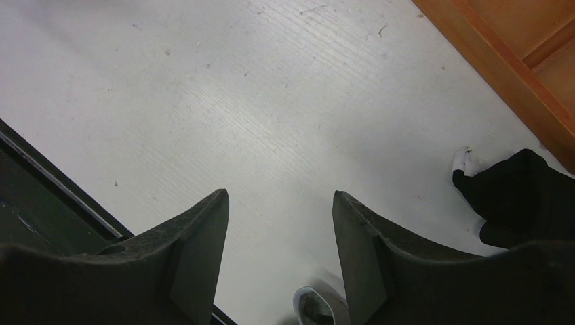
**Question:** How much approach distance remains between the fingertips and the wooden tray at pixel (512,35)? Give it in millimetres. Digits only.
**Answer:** 118

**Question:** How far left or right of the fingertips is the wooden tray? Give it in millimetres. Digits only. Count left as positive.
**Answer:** -163

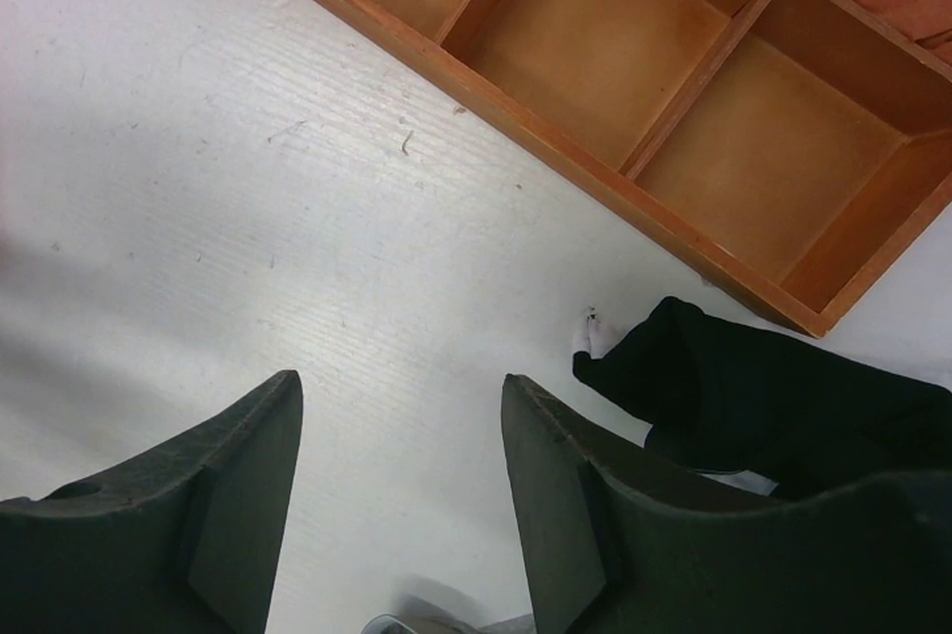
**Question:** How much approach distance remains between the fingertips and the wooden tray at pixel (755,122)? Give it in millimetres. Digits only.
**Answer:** 130

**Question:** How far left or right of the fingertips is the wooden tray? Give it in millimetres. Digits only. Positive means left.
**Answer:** -145

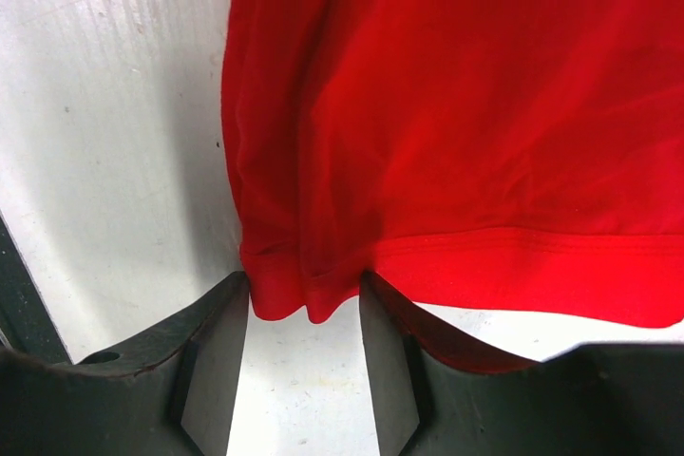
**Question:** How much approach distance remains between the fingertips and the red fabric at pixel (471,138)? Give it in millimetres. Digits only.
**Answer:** 17

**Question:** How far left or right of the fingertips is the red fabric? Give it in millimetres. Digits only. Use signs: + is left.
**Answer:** -51

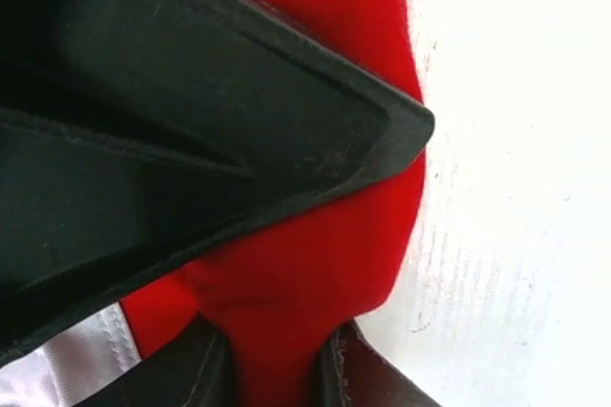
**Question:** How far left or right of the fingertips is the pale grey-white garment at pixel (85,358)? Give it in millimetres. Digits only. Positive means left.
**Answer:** +54

